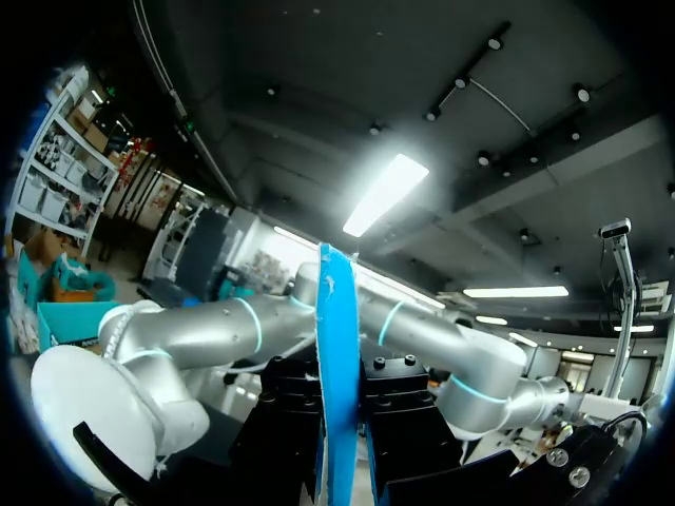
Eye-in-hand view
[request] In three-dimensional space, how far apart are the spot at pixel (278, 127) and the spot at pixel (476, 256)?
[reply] 349.4 centimeters.
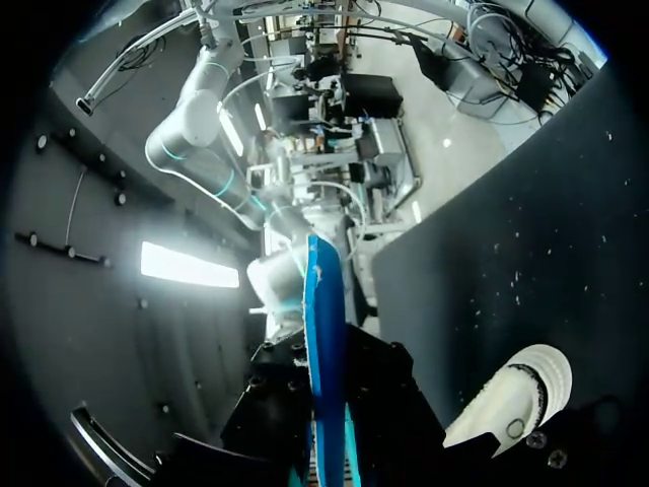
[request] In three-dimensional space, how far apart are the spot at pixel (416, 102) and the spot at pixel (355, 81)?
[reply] 63.7 centimeters.
